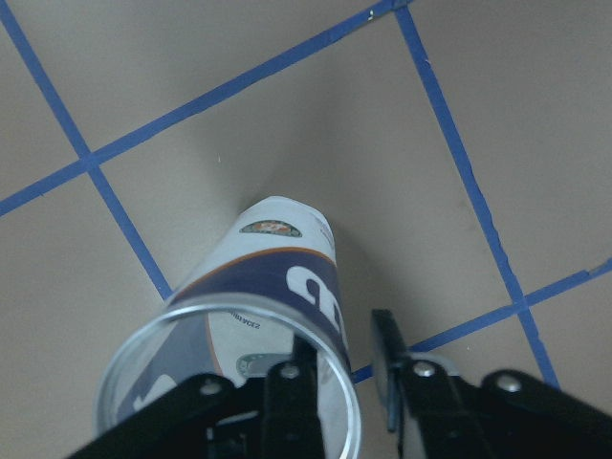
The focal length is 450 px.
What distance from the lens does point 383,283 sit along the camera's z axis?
1.109 ft

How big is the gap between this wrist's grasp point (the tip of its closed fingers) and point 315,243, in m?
0.07

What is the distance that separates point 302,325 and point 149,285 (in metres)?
0.24

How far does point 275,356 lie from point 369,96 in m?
0.18

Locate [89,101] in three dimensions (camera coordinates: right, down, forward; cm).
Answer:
(-15.7, -8.8, 31.2)

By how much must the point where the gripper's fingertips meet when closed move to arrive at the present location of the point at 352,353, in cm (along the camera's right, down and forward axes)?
(1.9, 6.0, 19.1)

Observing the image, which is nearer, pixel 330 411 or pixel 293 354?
pixel 293 354

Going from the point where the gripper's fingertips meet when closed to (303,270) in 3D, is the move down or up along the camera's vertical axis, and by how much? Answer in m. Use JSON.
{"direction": "up", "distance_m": 0.023}

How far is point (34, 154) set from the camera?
320 millimetres

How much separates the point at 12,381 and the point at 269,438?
37.0cm

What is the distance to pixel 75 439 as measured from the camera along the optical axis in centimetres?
36.7

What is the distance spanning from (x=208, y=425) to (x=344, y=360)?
0.145ft

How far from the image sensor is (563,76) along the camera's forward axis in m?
0.31

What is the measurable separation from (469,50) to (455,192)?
0.10 metres

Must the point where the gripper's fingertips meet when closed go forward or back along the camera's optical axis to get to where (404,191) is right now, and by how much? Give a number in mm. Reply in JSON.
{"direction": "forward", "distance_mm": 165}

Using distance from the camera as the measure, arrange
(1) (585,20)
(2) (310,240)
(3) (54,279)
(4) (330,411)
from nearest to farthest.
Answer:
1. (4) (330,411)
2. (2) (310,240)
3. (1) (585,20)
4. (3) (54,279)

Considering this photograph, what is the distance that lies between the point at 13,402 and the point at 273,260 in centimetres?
32.7

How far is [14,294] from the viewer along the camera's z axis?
34.2cm

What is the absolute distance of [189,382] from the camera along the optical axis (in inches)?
4.18

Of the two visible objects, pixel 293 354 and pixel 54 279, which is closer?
pixel 293 354

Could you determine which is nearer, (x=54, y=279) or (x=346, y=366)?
(x=346, y=366)

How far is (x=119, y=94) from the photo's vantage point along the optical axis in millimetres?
311

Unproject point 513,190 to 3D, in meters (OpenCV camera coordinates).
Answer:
(0.145, -0.027, 0.323)

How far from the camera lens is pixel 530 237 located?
1.084ft

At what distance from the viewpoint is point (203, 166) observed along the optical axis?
1.054 feet

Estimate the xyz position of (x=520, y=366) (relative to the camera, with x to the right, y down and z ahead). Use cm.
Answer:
(16.3, 10.9, 35.2)

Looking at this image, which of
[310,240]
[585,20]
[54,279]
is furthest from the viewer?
[54,279]
